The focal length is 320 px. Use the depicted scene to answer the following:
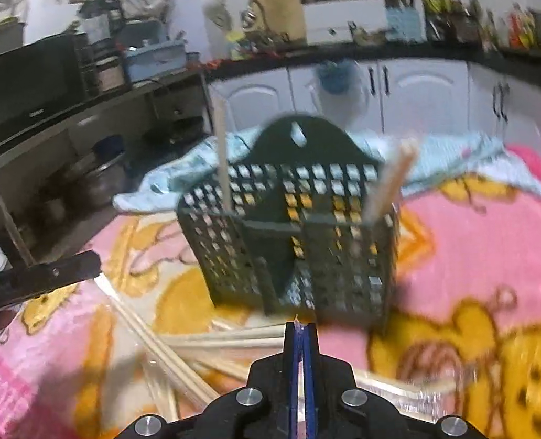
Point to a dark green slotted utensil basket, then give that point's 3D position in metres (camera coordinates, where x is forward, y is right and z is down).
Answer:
(302, 234), at (0.221, 0.022, 0.011)

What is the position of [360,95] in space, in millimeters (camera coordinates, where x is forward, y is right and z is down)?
(1341, 394, -569)

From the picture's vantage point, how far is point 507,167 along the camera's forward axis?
0.43 meters

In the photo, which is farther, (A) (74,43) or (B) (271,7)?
(B) (271,7)

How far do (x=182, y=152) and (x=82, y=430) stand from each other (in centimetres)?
133.7

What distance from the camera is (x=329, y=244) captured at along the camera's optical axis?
0.22 meters

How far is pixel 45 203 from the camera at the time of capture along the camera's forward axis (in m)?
0.96

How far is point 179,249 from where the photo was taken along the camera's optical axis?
1.387 ft

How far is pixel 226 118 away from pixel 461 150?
4.345 ft

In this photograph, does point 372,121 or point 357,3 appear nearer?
point 372,121

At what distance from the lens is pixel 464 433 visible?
0.174 ft

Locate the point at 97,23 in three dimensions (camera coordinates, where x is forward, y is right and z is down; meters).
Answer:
(0.940, -0.681, -0.772)

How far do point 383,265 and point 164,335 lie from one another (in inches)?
8.53

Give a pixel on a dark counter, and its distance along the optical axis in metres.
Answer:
(407, 48), 1.160 metres

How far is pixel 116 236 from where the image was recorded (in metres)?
0.51

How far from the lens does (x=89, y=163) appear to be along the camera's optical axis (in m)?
1.03

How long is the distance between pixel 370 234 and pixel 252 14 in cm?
168.0

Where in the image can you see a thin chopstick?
(6, 213)

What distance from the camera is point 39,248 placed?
0.89 meters

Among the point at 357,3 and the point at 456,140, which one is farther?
the point at 357,3
